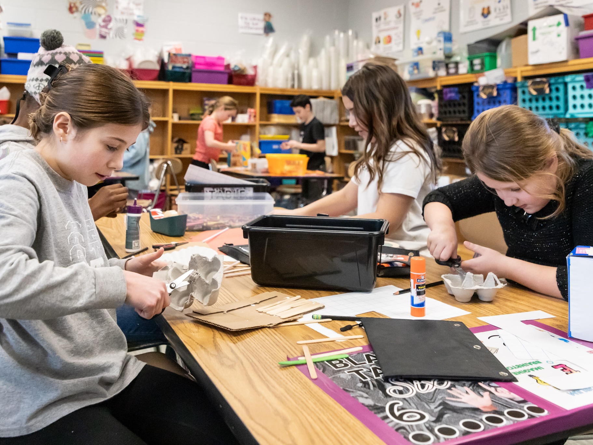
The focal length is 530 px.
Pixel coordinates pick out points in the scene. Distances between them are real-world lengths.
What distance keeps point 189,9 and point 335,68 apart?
194 cm

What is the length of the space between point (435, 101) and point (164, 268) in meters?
4.10

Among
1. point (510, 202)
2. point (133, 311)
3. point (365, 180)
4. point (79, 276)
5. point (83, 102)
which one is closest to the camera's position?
point (79, 276)

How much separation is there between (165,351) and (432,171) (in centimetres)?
119

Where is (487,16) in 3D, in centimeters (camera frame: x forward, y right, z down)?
(499, 180, -195)

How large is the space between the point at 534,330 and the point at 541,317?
0.35ft

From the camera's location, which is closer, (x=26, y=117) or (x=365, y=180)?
(x=26, y=117)

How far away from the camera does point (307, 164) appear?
232 inches

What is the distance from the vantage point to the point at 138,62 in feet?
19.3

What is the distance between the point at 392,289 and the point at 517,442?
2.24ft

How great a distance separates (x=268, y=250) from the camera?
1350 mm

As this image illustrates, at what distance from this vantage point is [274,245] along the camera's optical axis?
4.41ft

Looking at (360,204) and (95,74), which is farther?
(360,204)

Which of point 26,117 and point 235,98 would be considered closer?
point 26,117

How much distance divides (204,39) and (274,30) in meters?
0.94

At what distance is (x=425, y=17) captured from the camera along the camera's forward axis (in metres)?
5.76

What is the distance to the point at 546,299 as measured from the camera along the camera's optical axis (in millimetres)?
1304

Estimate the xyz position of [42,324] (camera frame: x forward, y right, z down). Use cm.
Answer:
(96, -46, 19)

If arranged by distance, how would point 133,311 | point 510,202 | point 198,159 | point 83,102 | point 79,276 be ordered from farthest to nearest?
point 198,159 > point 133,311 > point 510,202 > point 83,102 > point 79,276

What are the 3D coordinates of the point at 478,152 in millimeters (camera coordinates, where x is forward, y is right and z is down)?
(1353, 466, -181)

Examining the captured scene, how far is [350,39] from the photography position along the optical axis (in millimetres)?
6835

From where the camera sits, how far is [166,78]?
19.6ft

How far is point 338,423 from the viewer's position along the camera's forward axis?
712mm
